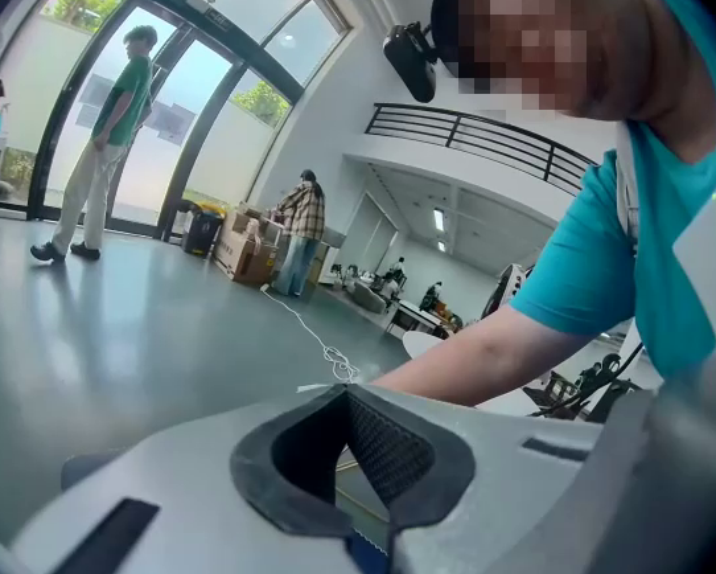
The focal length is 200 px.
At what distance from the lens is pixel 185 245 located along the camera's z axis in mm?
1779

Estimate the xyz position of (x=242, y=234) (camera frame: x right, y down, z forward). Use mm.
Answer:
(-1234, -565, 1903)

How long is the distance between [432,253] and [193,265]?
638.6cm

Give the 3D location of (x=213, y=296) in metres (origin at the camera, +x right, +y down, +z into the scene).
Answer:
(-1.176, 0.084, 1.393)

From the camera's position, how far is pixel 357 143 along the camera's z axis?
296.2 centimetres

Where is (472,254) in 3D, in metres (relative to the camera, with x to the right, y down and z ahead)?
(3.514, -0.983, 5.702)

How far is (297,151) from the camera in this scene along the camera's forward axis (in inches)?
94.80

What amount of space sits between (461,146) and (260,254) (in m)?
3.13

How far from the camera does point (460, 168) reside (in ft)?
7.58

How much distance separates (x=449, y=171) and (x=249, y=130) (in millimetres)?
2702

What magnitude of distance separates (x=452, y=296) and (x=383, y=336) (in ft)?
14.24

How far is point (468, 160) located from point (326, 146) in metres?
2.08

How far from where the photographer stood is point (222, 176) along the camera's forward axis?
2002 mm

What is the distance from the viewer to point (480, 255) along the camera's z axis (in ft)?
17.79

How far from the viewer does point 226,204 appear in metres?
2.23

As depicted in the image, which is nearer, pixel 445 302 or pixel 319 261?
pixel 319 261

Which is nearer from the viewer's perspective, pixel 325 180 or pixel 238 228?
pixel 238 228

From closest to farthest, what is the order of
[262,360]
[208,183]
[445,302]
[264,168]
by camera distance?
[262,360] < [208,183] < [264,168] < [445,302]

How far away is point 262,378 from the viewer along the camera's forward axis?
37.19 inches

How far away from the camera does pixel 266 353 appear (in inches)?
45.53

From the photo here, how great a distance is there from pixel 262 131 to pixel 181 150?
109.0cm

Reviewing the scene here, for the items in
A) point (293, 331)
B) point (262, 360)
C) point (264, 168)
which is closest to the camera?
point (262, 360)

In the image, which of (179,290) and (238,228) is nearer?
(179,290)
